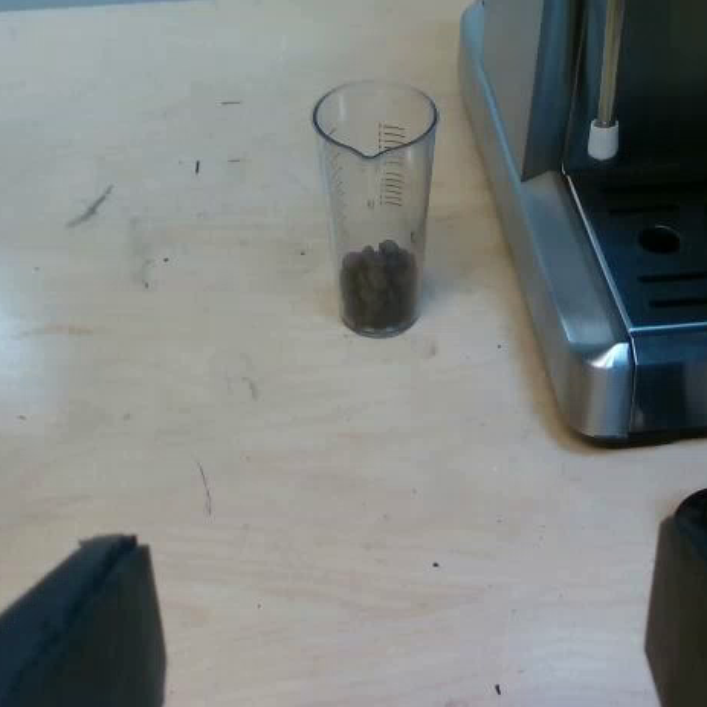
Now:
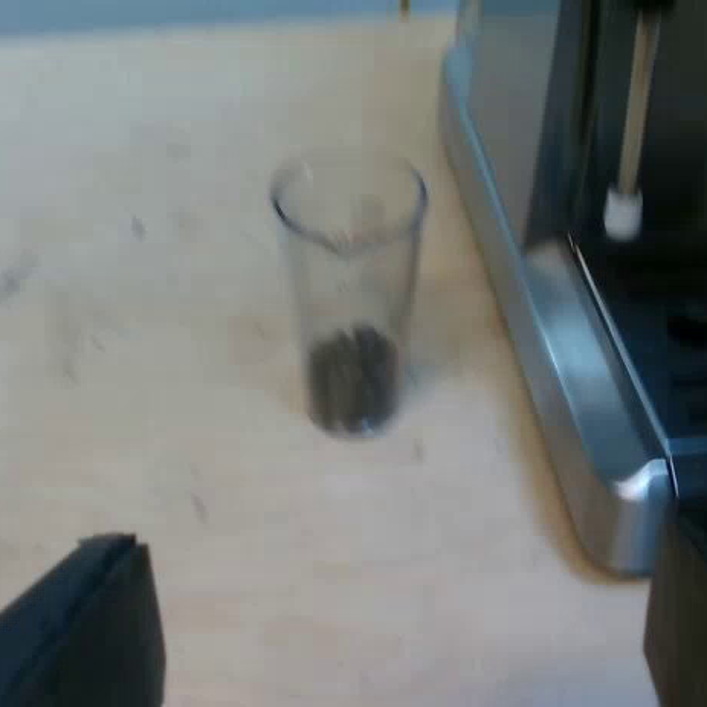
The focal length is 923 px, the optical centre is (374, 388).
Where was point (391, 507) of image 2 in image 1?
[408, 391]
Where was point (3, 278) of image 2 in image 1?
[84, 208]
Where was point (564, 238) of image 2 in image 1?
[557, 168]
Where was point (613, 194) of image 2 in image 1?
[594, 125]
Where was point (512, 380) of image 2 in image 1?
[514, 293]
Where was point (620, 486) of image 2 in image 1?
[593, 364]
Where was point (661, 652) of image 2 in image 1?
on the gripper
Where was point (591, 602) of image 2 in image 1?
[570, 463]
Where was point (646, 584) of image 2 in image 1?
[617, 450]
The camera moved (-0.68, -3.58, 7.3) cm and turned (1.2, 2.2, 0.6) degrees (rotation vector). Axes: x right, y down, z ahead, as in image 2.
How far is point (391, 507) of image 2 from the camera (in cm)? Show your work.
Match in image 1: (408, 391)
Lens distortion: small
Corrected for the turn = (408, 391) rotated by (-1.2, -2.2, -0.6) degrees = (373, 410)
Disparity in y = 410 - 507 = -97 px
Pixels from centre = 410 - 388 = 22 px
Depth = (focal length × move down - pixels from centre × move ahead) / disparity = (923 × (-3.58) - 22 × 7.3) / (-97) = (-3304.34 - 160.6) / (-97) = -3464.94 / (-97) = 35.7 cm
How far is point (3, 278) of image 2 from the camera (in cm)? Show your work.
Match in image 1: (84, 208)
Lens distortion: small
Corrected for the turn = (84, 208) rotated by (-1.2, -2.2, -0.6) degrees = (44, 229)
Disparity in y = 229 - 278 = -49 px
Pixels from centre = 229 - 388 = -159 px
Depth = (focal length × move down - pixels from centre × move ahead) / disparity = (923 × (-3.58) - (-159) × 7.3) / (-49) = (-3304.34 - (-1160.7)) / (-49) = -2143.64 / (-49) = 43.7 cm
